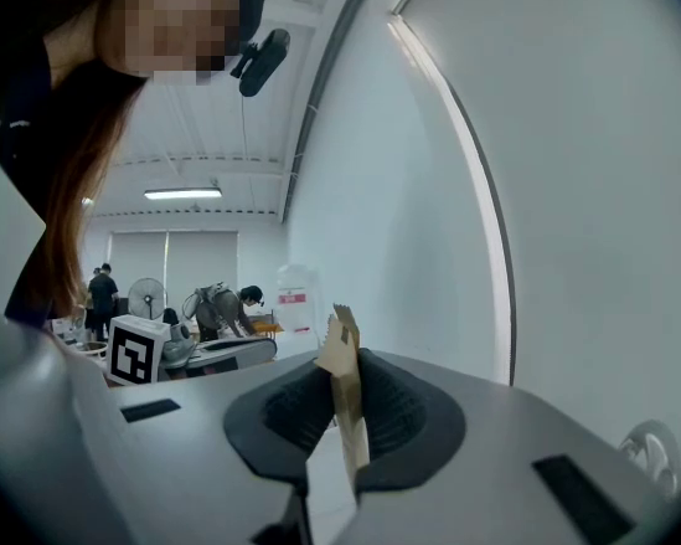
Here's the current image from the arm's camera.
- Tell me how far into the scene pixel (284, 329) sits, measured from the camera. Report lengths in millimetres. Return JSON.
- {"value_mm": 1390}
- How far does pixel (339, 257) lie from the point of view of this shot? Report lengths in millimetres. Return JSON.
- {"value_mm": 918}
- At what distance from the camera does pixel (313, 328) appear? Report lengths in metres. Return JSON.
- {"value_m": 1.420}
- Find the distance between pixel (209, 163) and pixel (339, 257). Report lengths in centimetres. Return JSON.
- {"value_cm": 259.9}
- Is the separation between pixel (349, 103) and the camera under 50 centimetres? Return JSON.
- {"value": false}
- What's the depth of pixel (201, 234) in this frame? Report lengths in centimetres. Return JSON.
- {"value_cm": 371.3}
